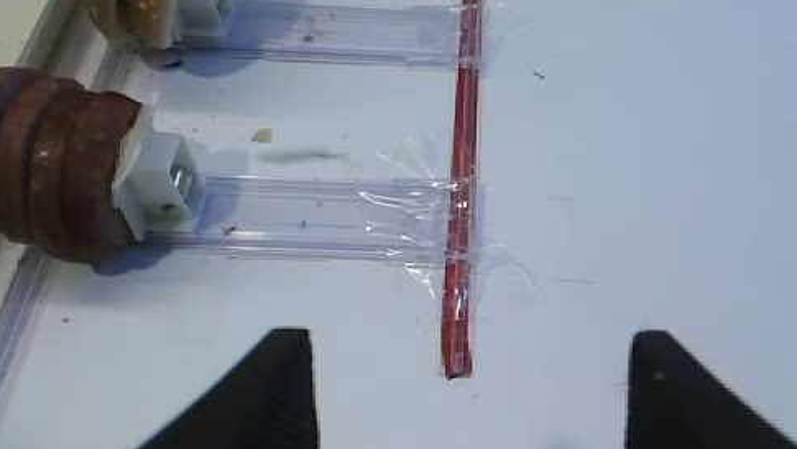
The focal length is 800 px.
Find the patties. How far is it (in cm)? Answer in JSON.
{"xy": [38, 162], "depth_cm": 27.8}
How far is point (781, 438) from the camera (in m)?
0.088
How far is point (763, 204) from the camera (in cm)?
34.8
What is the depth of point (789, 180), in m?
0.356
